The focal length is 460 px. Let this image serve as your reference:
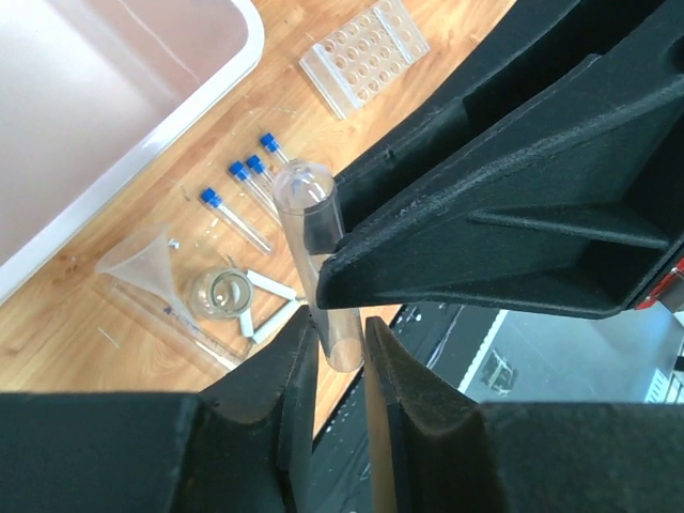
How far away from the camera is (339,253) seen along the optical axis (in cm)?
9.4

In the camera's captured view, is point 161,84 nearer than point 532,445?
No

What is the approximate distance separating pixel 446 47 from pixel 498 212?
560 millimetres

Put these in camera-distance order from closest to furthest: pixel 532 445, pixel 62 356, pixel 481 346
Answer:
pixel 532 445
pixel 62 356
pixel 481 346

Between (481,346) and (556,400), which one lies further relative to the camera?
(556,400)

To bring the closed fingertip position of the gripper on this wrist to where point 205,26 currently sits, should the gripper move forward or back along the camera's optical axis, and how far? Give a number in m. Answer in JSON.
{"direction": "forward", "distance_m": 0.176}

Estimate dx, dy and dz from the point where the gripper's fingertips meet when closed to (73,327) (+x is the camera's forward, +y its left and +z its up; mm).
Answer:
(215, 213, -36)

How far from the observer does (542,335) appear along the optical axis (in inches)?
24.57

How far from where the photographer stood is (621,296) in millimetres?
116

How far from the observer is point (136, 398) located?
0.03 meters

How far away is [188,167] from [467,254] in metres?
0.36

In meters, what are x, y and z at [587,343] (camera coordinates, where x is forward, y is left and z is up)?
(0.669, -0.359, -0.127)

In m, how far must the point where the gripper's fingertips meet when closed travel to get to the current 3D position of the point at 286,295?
0.30

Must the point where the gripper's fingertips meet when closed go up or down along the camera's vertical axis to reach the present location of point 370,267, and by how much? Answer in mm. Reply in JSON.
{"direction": "up", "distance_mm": 18}

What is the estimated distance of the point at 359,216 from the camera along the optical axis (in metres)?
0.11

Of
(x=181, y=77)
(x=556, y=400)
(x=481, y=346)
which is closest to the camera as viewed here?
(x=181, y=77)

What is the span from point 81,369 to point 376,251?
35.8 cm

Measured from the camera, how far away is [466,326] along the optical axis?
1.834ft

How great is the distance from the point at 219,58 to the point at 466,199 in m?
0.31

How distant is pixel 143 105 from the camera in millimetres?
399

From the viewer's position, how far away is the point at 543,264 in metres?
0.12

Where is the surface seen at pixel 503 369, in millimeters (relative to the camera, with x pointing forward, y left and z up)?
(584, -206, -144)

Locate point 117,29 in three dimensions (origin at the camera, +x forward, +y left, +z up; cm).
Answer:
(38.0, 18.6, 18.8)

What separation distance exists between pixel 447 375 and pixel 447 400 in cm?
48.6

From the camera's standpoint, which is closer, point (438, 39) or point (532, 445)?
point (532, 445)

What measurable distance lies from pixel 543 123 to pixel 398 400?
0.06 metres

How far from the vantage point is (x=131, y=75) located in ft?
1.30
